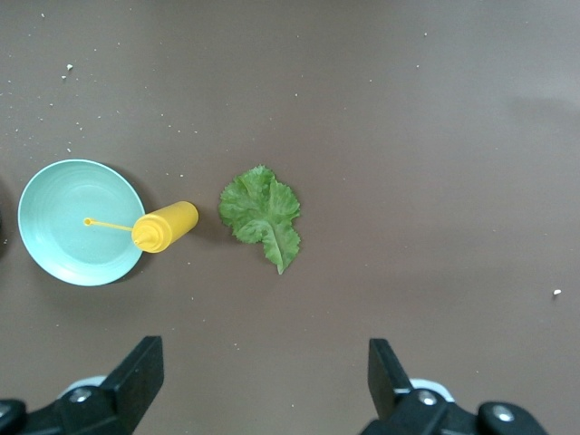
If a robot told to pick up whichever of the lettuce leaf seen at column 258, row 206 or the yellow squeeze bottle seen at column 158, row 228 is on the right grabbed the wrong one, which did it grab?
The yellow squeeze bottle.
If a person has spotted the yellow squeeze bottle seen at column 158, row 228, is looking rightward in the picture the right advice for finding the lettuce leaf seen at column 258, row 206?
Yes.
